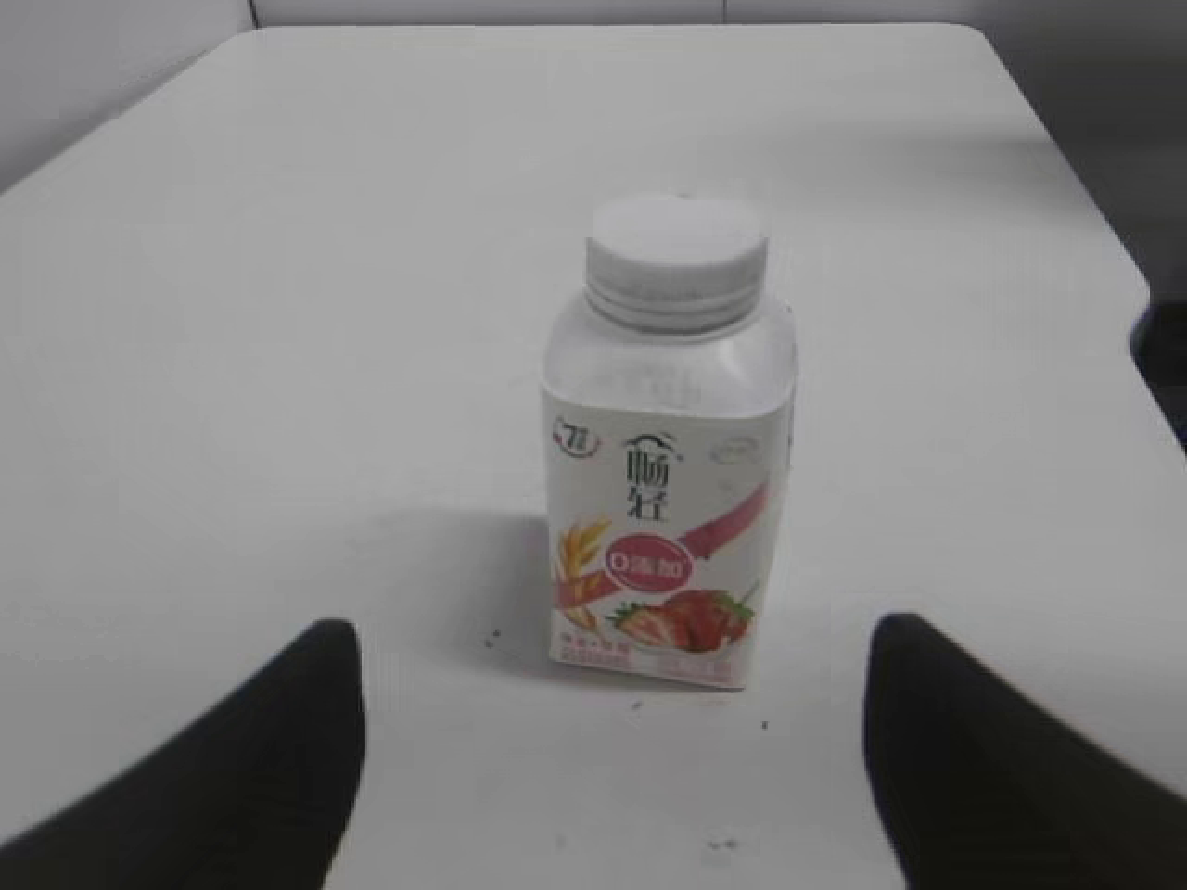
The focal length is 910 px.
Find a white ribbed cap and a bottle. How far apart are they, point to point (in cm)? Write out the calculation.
White ribbed cap: at (674, 264), depth ≈ 18.0 cm
Bottle: at (670, 362), depth ≈ 18.6 cm
Difference across the image ≈ 1.9 cm
Depth difference = 18.6 − 18.0 = 0.6 cm
Straight-line distance = √(difference across the image² + depth difference²) = √(1.9² + 0.6²) = 2.0 cm
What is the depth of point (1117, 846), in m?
0.070
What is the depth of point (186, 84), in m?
0.648
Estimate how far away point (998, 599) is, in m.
0.252
